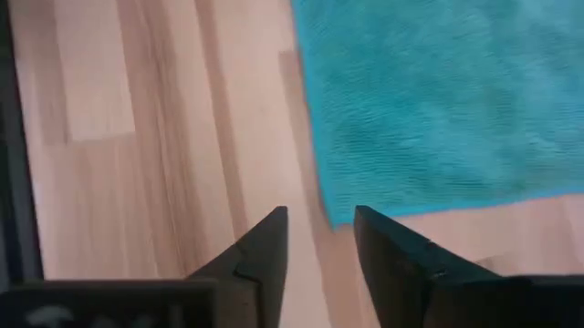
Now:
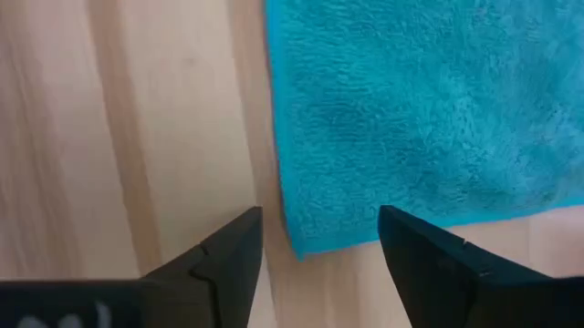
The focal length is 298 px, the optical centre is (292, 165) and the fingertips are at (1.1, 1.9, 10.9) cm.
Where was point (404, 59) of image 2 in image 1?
[394, 96]
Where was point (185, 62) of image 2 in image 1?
[260, 108]
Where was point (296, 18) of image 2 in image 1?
[323, 79]
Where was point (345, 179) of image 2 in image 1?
[362, 176]
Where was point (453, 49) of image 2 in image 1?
[429, 86]
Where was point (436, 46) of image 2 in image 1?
[416, 85]
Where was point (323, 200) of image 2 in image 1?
[348, 190]
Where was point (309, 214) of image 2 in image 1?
[338, 200]
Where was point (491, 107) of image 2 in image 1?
[464, 124]
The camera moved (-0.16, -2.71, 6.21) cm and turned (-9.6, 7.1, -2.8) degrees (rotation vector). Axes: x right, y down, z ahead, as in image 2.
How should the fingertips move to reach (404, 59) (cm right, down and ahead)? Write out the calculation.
In image 1: (394, 96)
Lens distortion: small
With the camera's turn undone = (394, 96) rotated by (9.6, -7.1, 2.8) degrees = (363, 49)
Disparity in x = 363 − 404 = -41 px
Pixels from centre = 363 − 292 = 71 px
Depth = (focal length × move right − pixels from centre × move ahead) / disparity = (298 × (-0.16) − 71 × 6.21) / (-41) = (-47.68 − 440.91) / (-41) = -488.59 / (-41) = 11.9 cm
Right of the camera = (x − centre x) × depth / focal length = (404 − 292) × 11.9 / 298 = 4.5 cm
Down from the camera = (y − centre y) × depth / focal length = (59 − 165) × 11.9 / 298 = -4.2 cm
From the fingertips = (right, down, depth) − fingertips = (4.5, -4.2, 11.9) − (1.1, 1.9, 10.9) = (3.4, -6.1, 1.0) cm
Between the fingers? no
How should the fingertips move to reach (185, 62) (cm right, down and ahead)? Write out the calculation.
In image 1: (260, 108)
Lens distortion: small
With the camera's turn undone = (260, 108) rotated by (9.6, -7.1, 2.8) degrees = (224, 50)
Disparity in x = 224 − 185 = 39 px
Pixels from centre = 224 − 292 = -68 px
Depth = (focal length × move right − pixels from centre × move ahead) / disparity = (298 × (-0.16) − (-68) × 6.21) / 39 = (-47.68 − (-422.28)) / 39 = 374.6 / 39 = 9.6 cm
Right of the camera = (x − centre x) × depth / focal length = (185 − 292) × 9.6 / 298 = -3.4 cm
Down from the camera = (y − centre y) × depth / focal length = (62 − 165) × 9.6 / 298 = -3.3 cm
From the fingertips = (right, down, depth) − fingertips = (-3.4, -3.3, 9.6) − (1.1, 1.9, 10.9) = (-4.5, -5.2, -1.3) cm
Between the fingers? no
